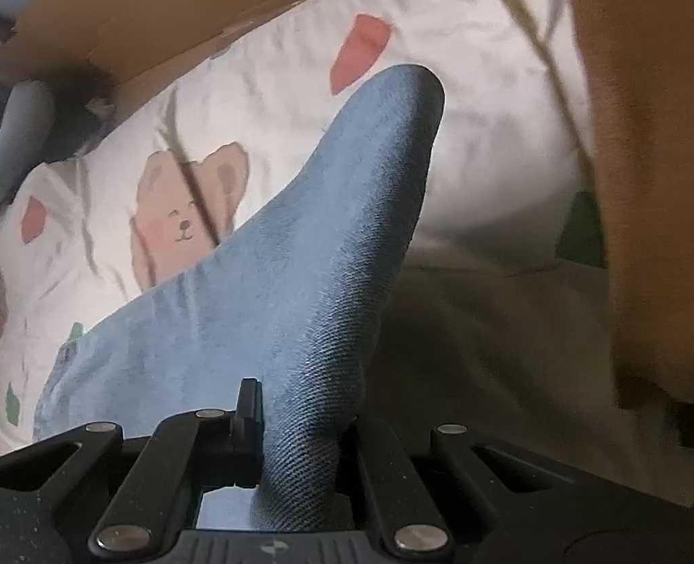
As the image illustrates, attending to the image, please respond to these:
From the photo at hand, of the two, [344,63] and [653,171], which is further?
[344,63]

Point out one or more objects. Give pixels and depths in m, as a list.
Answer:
- bed [487,35]: 0.300 m
- brown cloth [691,150]: 0.125 m

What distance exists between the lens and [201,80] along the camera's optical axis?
532 millimetres

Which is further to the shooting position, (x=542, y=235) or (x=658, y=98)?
(x=542, y=235)

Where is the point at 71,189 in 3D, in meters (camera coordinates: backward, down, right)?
(-0.659, -0.138, -0.403)

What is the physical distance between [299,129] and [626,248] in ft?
1.012

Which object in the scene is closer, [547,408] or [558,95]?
[547,408]

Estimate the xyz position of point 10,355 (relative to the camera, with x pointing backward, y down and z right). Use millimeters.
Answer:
(-664, 120, -524)

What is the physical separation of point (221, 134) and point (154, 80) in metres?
0.297

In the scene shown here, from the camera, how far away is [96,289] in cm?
54.5

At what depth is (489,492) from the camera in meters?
0.070

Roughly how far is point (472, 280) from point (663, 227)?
0.139m

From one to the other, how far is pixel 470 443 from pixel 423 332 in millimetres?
194

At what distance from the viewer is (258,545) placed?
5.8cm

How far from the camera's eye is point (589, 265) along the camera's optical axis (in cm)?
22.4

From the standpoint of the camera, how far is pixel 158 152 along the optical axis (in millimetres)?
536

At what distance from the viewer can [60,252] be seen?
636 mm

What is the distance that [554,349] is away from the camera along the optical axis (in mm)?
227
